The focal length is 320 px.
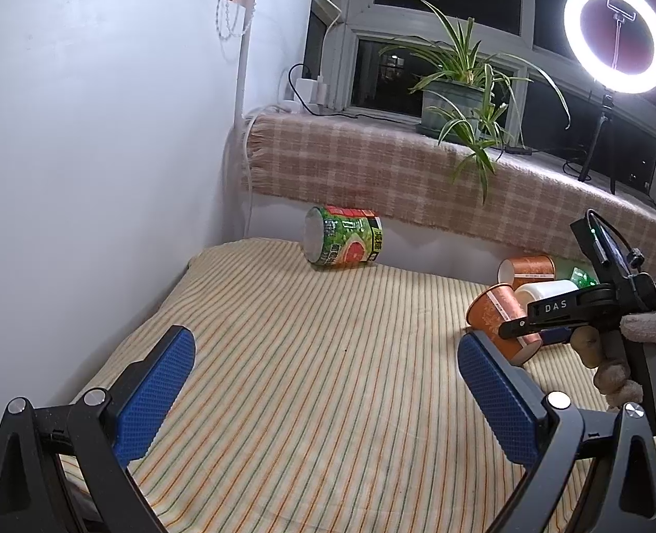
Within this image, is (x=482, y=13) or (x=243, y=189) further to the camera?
(x=482, y=13)

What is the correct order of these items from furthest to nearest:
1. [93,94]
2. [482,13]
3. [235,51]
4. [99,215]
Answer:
[482,13] > [235,51] > [99,215] > [93,94]

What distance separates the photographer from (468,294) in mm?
442

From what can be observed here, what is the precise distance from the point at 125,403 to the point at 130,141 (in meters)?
0.322

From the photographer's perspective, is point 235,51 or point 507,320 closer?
point 507,320

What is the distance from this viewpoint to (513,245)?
0.470 metres

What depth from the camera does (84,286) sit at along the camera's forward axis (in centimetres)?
26.7

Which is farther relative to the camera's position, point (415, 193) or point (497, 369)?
point (415, 193)

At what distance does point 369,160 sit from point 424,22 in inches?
34.80

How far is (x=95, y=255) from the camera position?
0.904ft

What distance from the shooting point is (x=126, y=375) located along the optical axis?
0.248ft

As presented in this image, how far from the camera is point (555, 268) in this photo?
18.27 inches

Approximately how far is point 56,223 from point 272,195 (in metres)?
0.363

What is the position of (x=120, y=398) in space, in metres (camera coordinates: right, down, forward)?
(-0.054, 0.036, 0.066)

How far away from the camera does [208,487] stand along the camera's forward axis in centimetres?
17.2

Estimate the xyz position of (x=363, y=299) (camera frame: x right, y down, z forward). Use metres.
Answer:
(0.044, 0.042, 0.403)

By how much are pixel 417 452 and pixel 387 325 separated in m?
0.164

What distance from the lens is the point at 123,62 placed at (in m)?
0.227

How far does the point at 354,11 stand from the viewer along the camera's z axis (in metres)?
0.906

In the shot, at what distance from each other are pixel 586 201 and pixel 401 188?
1.093 feet

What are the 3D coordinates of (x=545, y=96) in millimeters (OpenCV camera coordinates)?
(871, -646, 910)

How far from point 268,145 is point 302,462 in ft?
1.489

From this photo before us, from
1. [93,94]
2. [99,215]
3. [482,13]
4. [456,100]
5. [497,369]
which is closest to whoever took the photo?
[497,369]
